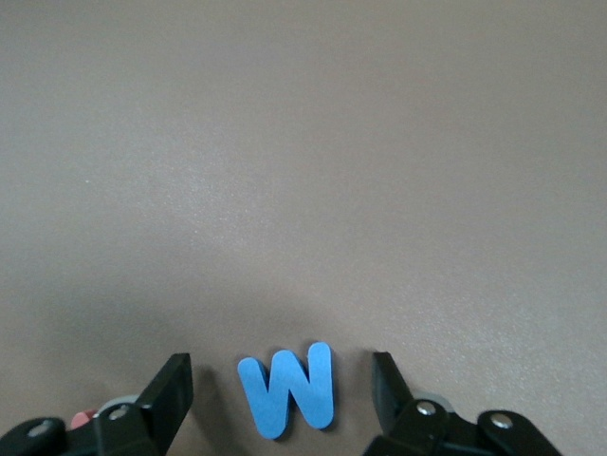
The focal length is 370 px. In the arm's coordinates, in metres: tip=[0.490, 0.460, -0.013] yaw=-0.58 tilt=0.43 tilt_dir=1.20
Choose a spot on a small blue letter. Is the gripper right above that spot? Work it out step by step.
Small blue letter: pixel (313, 394)
Where the gripper would land: (281, 363)
Error right in the image ~ 0.014 m
Error up in the image ~ -0.011 m
Image right, in the arm's axes = (cos(yaw), sin(yaw)) = (cos(-0.58), sin(-0.58)) = (0.836, -0.548)
Image up, in the arm's axes = (-sin(yaw), cos(yaw)) = (0.548, 0.836)
Move = error right * image right + error up * image up = 0.014 * (0.836, -0.548) + (-0.011) * (0.548, 0.836) = (0.006, -0.017) m
New position = tip + move = (0.490, 0.460) + (0.006, -0.017) = (0.496, 0.443) m
Length of the move = sqrt(0.006**2 + (-0.017)**2) = 0.018 m
Lined up (within 0.02 m)? 0.018 < 0.02, so yes
